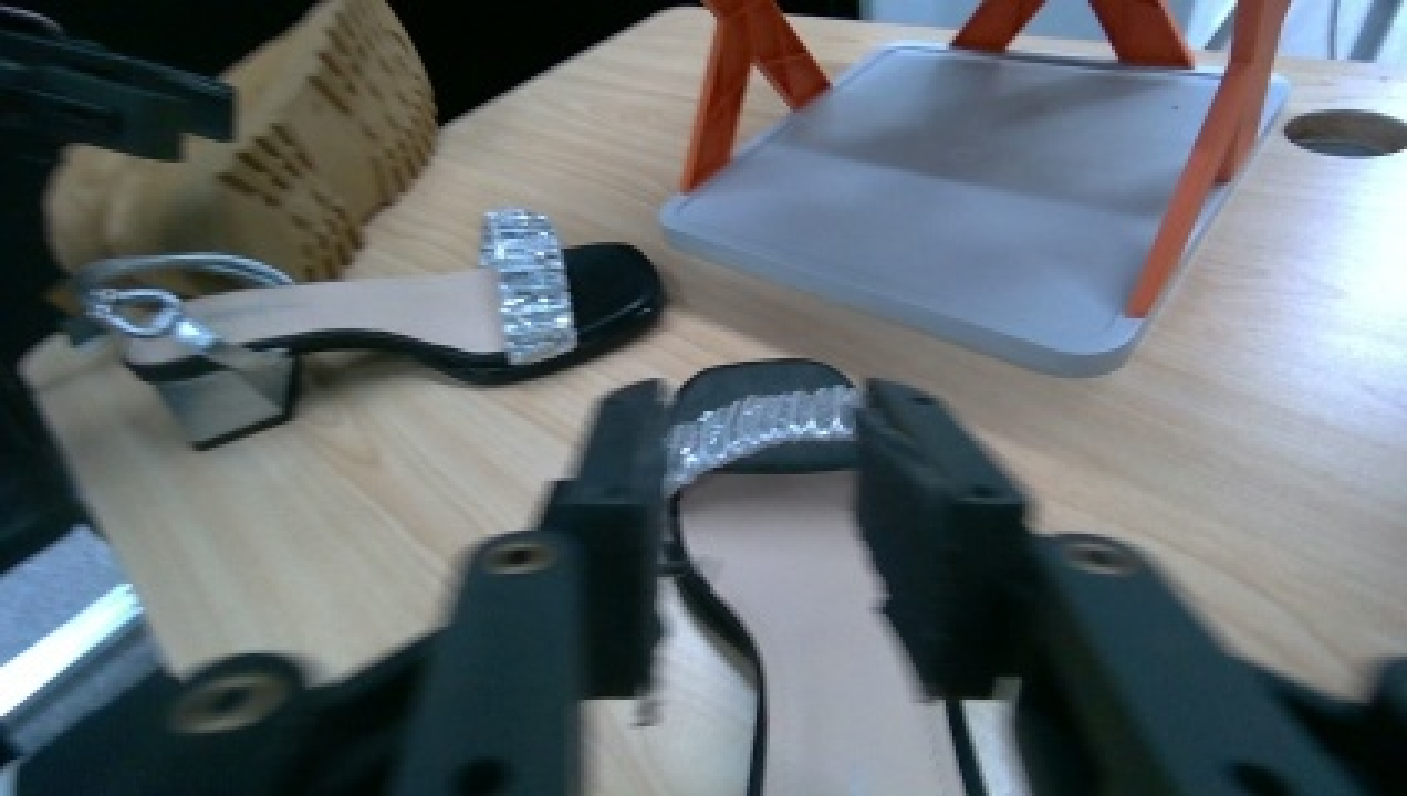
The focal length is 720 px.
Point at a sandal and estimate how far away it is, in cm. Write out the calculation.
Location: (217, 343)
Endpoints: (126, 358), (663, 290)
Size in the image = √((663 - 126)² + (358 - 290)²) = 541 px
True size ≈ 23.5 cm
Distance = focal length × true size / size in the image = 720 × 23.5 / 541 = 31.3 cm
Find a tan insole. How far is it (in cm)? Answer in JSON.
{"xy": [857, 737], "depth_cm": 19.7}
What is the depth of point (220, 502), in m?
0.312
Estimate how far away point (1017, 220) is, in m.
0.334
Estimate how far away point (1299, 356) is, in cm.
25.9
